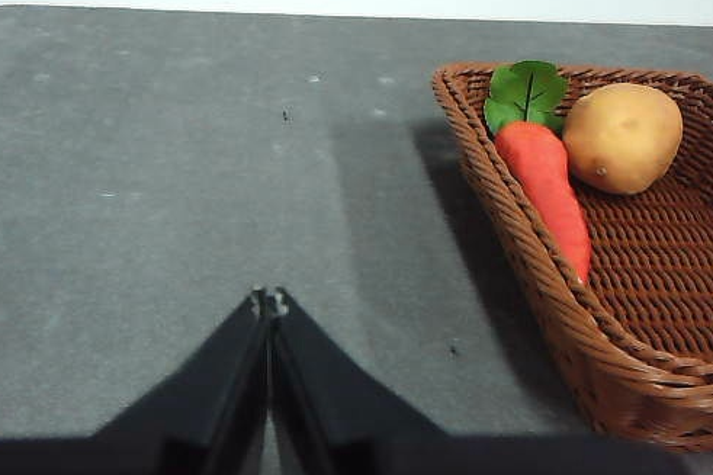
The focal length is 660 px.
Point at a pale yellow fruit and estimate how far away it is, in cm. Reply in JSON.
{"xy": [622, 135], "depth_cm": 38.0}
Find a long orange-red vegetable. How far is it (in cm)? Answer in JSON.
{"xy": [530, 150], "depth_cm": 38.5}
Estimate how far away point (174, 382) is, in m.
0.092
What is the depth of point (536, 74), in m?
0.421
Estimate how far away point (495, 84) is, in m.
0.437
